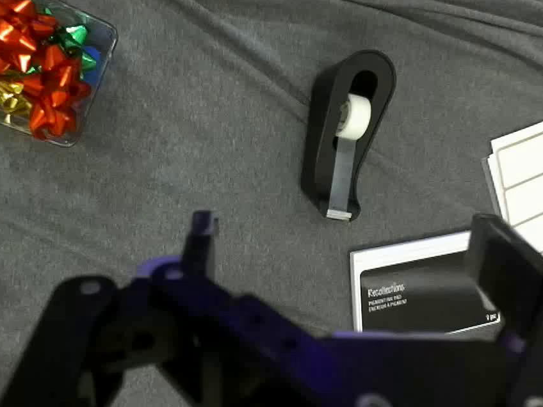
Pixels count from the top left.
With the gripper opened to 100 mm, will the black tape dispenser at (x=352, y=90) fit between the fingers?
Yes
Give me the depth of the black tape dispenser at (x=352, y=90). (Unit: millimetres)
473 mm
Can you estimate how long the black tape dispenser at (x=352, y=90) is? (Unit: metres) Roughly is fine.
0.17 m
